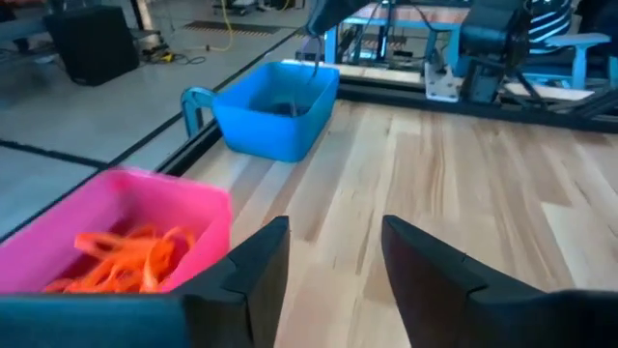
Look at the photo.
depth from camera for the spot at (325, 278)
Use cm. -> I'd say 26.6 centimeters.
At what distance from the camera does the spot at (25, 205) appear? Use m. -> Around 1.581 meters.
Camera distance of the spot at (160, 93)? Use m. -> Approximately 2.741 meters.
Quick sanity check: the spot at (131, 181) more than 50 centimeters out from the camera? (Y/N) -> N
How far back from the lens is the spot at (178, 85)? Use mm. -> The depth is 2891 millimeters.
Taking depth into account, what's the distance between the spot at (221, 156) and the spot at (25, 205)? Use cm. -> Close to 178.6 centimeters.
